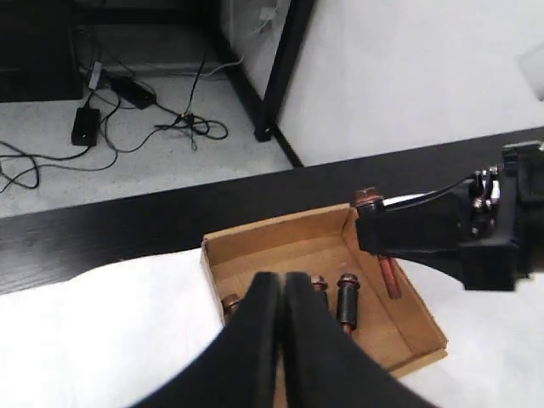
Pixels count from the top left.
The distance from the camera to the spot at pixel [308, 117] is four feet.
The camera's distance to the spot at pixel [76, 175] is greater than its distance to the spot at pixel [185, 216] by three feet.
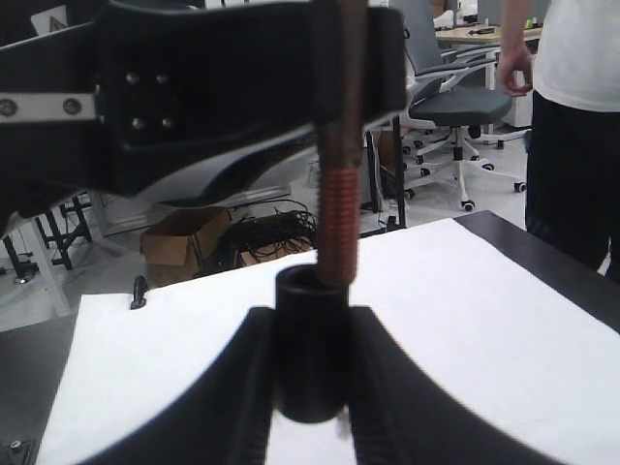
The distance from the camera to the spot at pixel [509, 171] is nine feet.
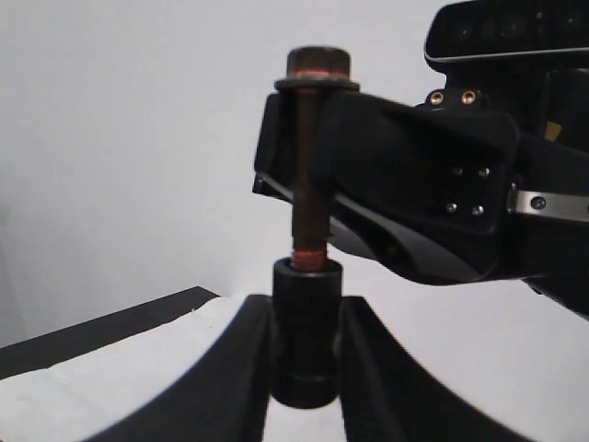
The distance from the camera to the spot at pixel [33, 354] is two feet.
